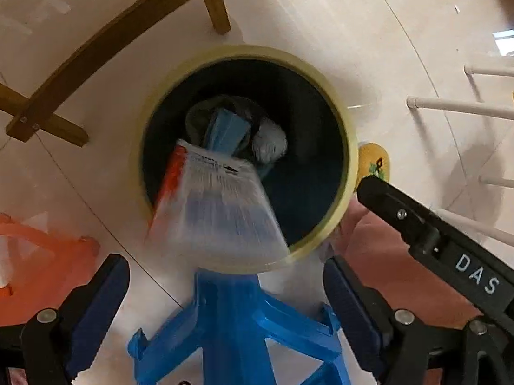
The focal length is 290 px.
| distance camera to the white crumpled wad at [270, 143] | 48.2cm |
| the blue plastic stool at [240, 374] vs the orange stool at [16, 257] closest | the blue plastic stool |
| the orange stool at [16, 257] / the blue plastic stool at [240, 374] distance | 64.1cm |
